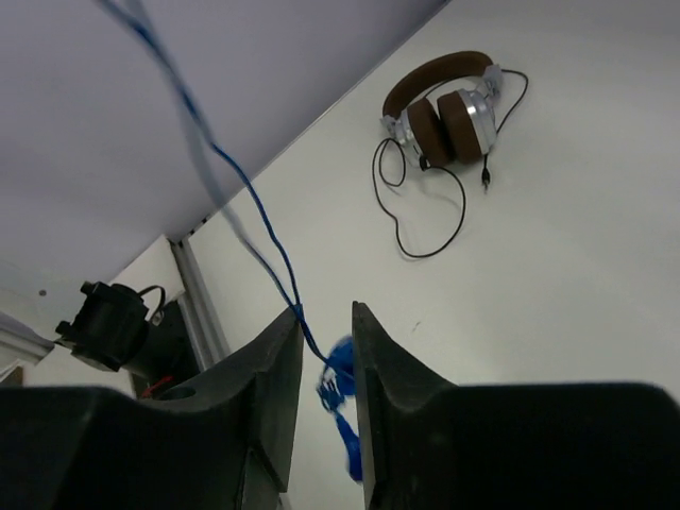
I'm trying to tell which is farther from the camera, the spot at x=423, y=124 or the spot at x=67, y=253. Answer in a sentence. It would be the spot at x=67, y=253.
Which of the spot at x=61, y=426 and the spot at x=328, y=23 is at the greater distance from the camera? Answer in a sentence. The spot at x=328, y=23 is deeper.
delta depth the spot at x=457, y=182 vs the spot at x=557, y=360 (centimeters)? Tell me briefly. About 15.3 centimetres further away.
Estimate the camera's range to the spot at x=543, y=118. In centimeters, please. Tell me briefly. Depth: 45.6 centimetres.
How far is the spot at x=61, y=426 away from the spot at x=67, y=253 (centimeters)? Answer in a sentence. It comes to 80.2 centimetres.
How far apart are the spot at x=328, y=23 and the spot at x=457, y=182 in real space, point to point (centimeters)? Tell me briefly. About 41.6 centimetres, straight-line.
